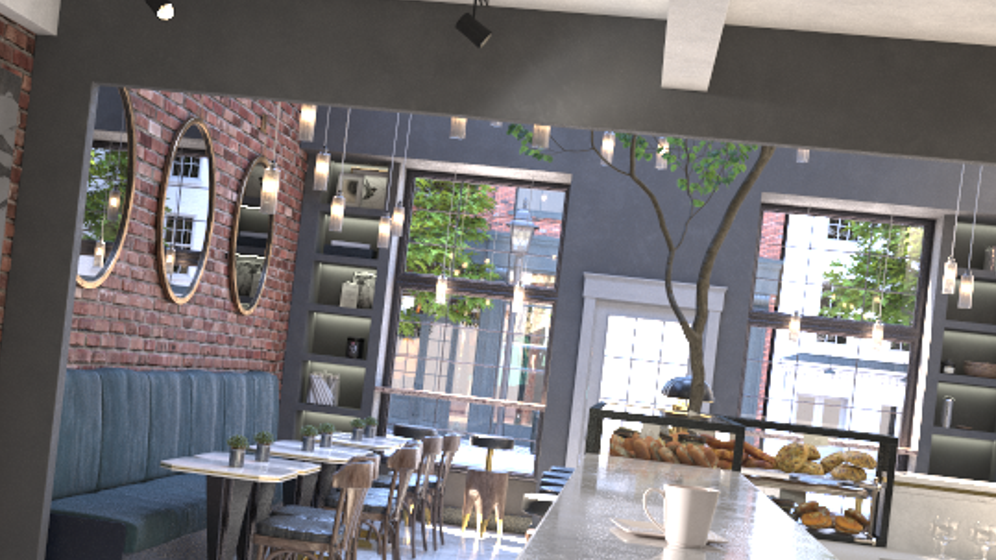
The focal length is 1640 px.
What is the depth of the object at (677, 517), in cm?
275.5
